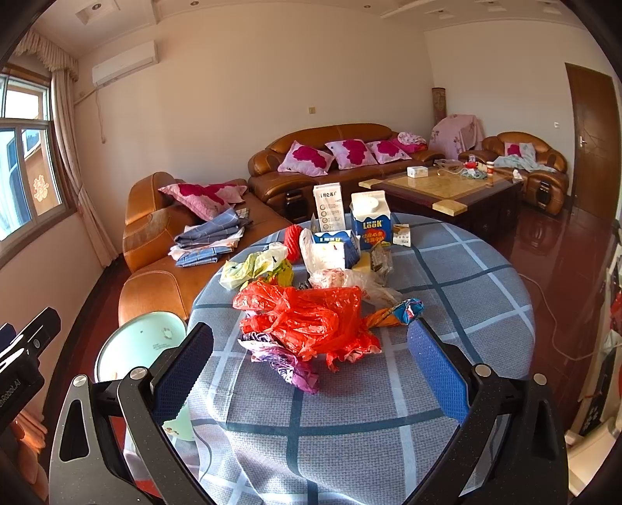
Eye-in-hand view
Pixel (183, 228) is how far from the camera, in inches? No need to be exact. About 52 inches.
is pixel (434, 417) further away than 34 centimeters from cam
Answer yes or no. No.
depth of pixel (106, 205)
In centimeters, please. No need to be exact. About 200 centimeters.
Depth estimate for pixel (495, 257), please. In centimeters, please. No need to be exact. About 35 centimeters.
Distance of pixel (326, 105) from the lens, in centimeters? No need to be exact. About 268 centimeters.
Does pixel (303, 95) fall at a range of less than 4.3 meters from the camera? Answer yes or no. Yes.
